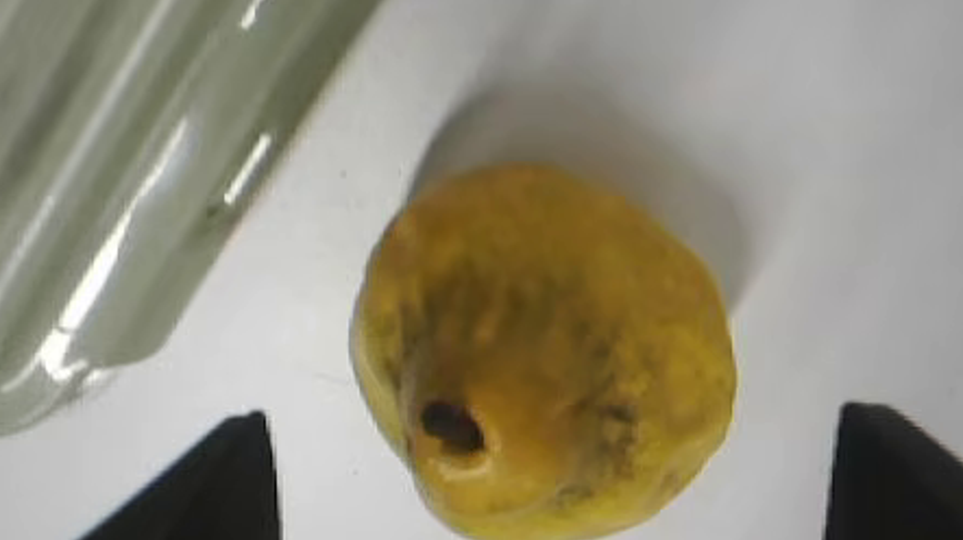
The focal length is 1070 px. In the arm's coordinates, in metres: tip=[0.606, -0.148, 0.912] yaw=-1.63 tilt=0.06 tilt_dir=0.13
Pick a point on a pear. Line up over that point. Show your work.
Pear: pixel (545, 353)
Spot straight below the gripper: (547, 271)
Offset right in the image ≈ 0.000 m
Offset up in the image ≈ -0.009 m
Image right, in the arm's axes = (cos(yaw), sin(yaw)) = (cos(-1.63), sin(-1.63)) = (-0.059, -0.998)
Image up, in the arm's axes = (-sin(yaw), cos(yaw)) = (0.998, -0.059)
Move = offset right · image right + offset up · image up = 0.000 · (-0.059, -0.998) + (-0.009) · (0.998, -0.059) = (-0.009, 0.001) m
Goal = tip + move = (0.606, -0.148) + (-0.009, 0.001) = (0.597, -0.147) m
Distance to move = √((-0.009)² + 0.001²) = 0.009 m
Already lined up (within 0.02 m)? 0.009 < 0.02, so yes
